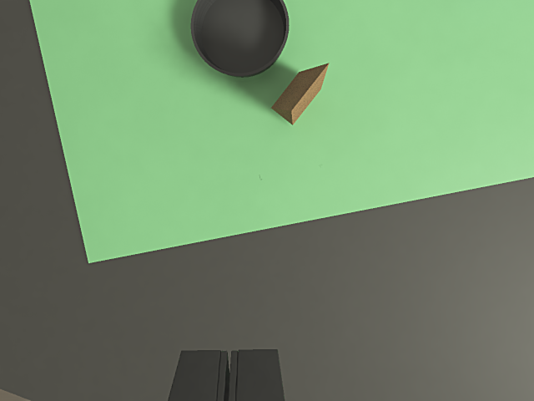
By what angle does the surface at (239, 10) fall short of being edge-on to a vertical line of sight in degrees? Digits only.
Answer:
90
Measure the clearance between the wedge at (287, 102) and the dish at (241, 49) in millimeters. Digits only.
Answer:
22
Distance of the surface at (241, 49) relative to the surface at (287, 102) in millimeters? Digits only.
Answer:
93
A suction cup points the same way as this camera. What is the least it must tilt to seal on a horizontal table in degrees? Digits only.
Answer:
5
